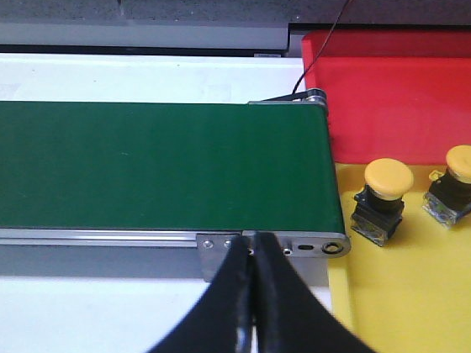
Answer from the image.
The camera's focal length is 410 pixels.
[request] Tell me: the yellow plastic tray at (434, 297) or the red plastic tray at (411, 94), which is nearer the camera?
[reply] the yellow plastic tray
[request] Width across the yellow button at (387, 176), please. Answer in centimeters. Round it.
[reply] 4 cm
